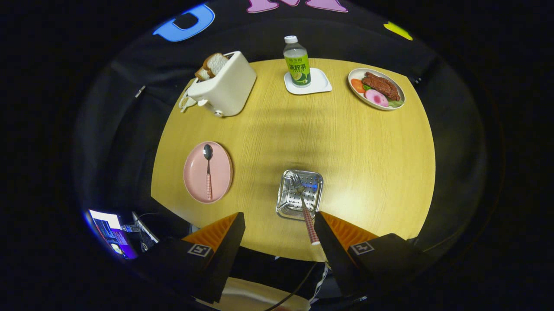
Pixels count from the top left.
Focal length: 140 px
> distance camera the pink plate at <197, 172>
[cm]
42 cm or so.
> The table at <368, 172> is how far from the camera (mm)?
Somewhere near 292 mm.
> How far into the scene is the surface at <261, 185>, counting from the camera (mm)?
About 362 mm.
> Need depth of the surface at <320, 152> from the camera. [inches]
I'd estimate 13 in.
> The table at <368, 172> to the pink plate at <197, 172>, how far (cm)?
Approximately 50 cm.
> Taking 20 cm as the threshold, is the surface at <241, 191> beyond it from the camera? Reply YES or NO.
YES
